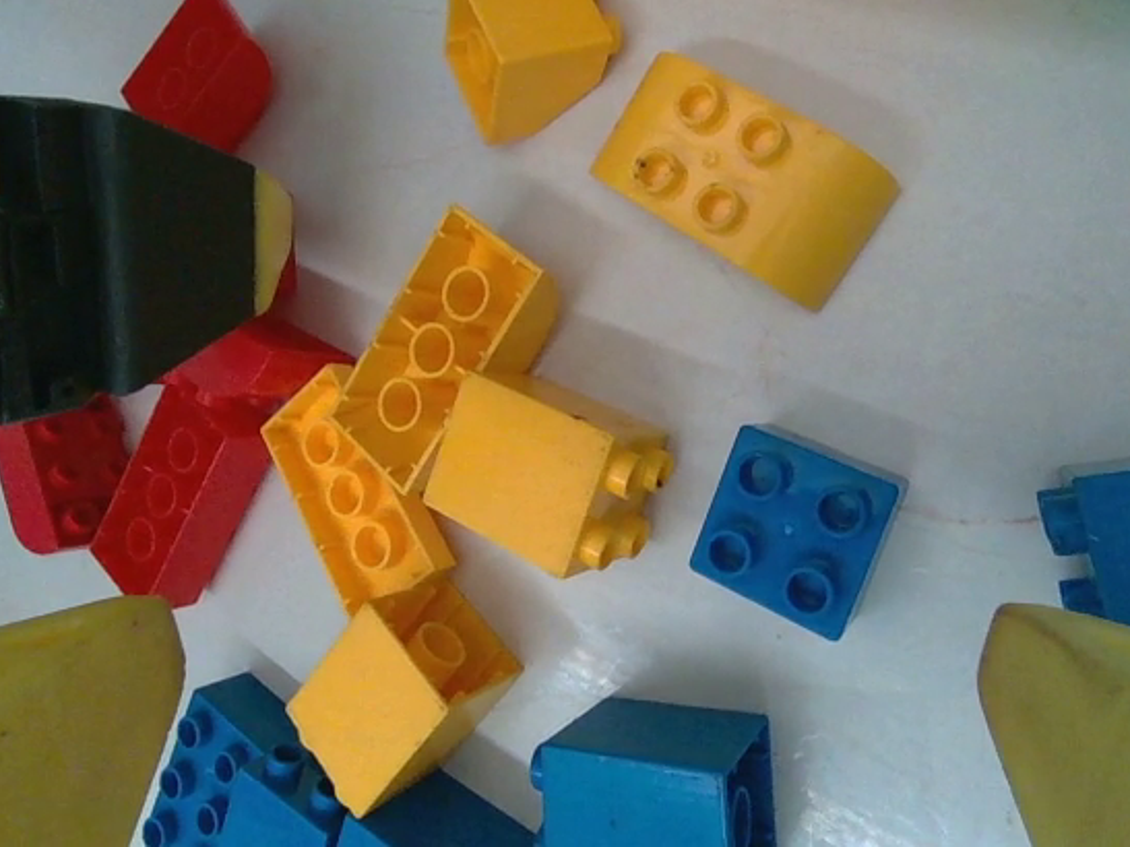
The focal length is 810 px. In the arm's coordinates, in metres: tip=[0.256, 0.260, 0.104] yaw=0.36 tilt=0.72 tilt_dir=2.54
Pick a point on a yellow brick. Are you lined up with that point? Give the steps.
Yellow brick: at (742, 174)
Going straight down, the gripper lands at: (743, 561)
Error right in the image ≈ 0.001 m
Error up in the image ≈ 0.077 m
Image right, in the arm's axes = (cos(yaw), sin(yaw)) = (cos(0.36), sin(0.36)) = (0.936, 0.352)
Image up, in the arm's axes = (-sin(yaw), cos(yaw)) = (-0.352, 0.936)
Move = error right · image right + error up · image up = 0.001 · (0.936, 0.352) + 0.077 · (-0.352, 0.936) = (-0.026, 0.072) m
New position = tip + move = (0.256, 0.260) + (-0.026, 0.072) = (0.230, 0.332) m
Distance to move = √((-0.026)² + 0.072²) = 0.077 m
Lined up (within 0.02 m)? 0.077 ≥ 0.02, so no
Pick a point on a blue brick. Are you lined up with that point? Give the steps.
Blue brick: at (796, 525)
Going straight down, the gripper lands at: (743, 561)
Error right in the image ≈ 0.009 m
Error up in the image ≈ 0.007 m
Image right, in the arm's axes = (cos(yaw), sin(yaw)) = (cos(0.36), sin(0.36)) = (0.936, 0.352)
Image up, in the arm's axes = (-sin(yaw), cos(yaw)) = (-0.352, 0.936)
Move = error right · image right + error up · image up = 0.009 · (0.936, 0.352) + 0.007 · (-0.352, 0.936) = (0.006, 0.010) m
New position = tip + move = (0.256, 0.260) + (0.006, 0.010) = (0.262, 0.270) m
Distance to move = √(0.006² + 0.010²) = 0.012 m
Lined up (within 0.02 m)? 0.012 < 0.02, so yes
